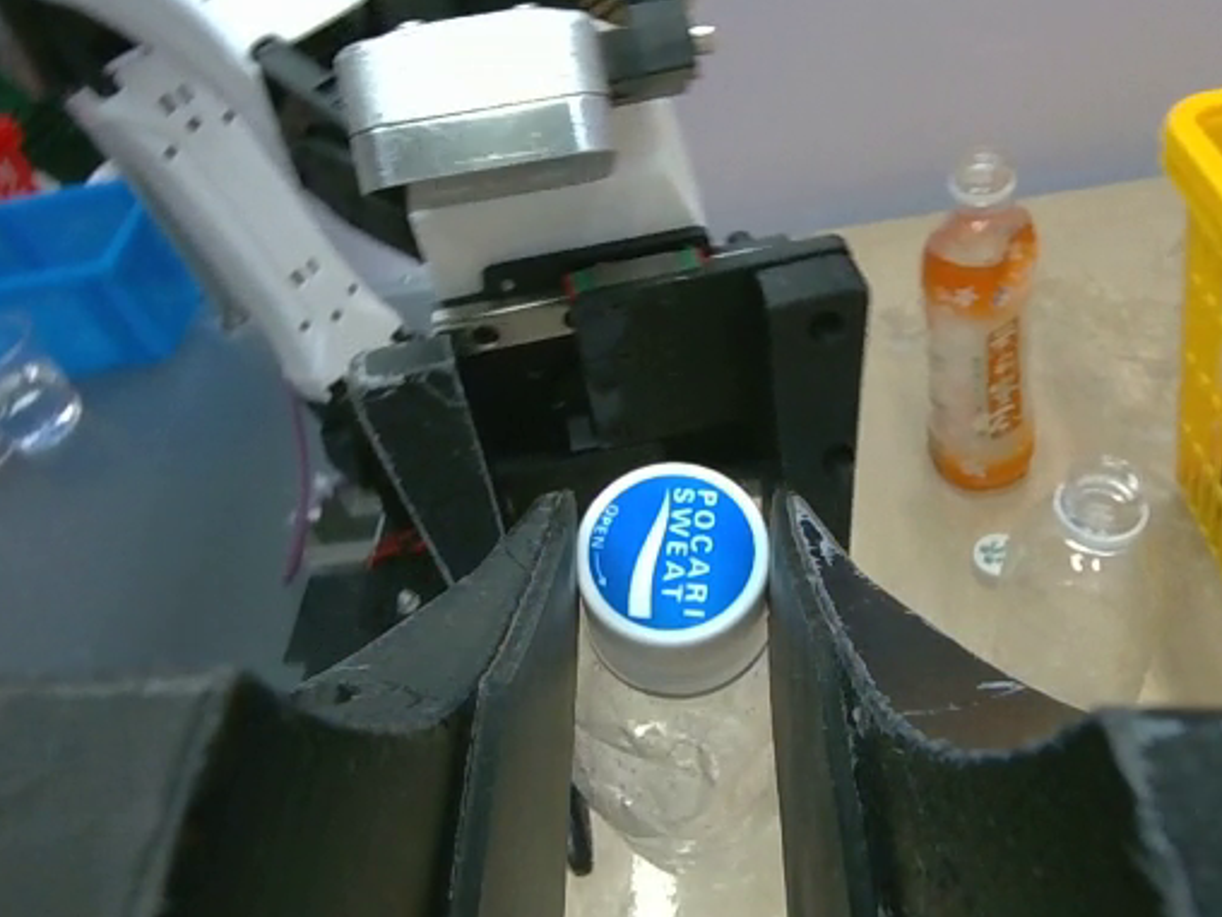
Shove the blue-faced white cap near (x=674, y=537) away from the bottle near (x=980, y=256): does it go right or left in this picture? left
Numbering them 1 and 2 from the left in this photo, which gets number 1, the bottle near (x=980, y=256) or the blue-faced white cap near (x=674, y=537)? the blue-faced white cap
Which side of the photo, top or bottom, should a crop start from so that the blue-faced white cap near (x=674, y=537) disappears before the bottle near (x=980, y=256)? bottom
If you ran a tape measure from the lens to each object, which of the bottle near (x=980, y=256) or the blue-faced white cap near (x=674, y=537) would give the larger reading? the bottle
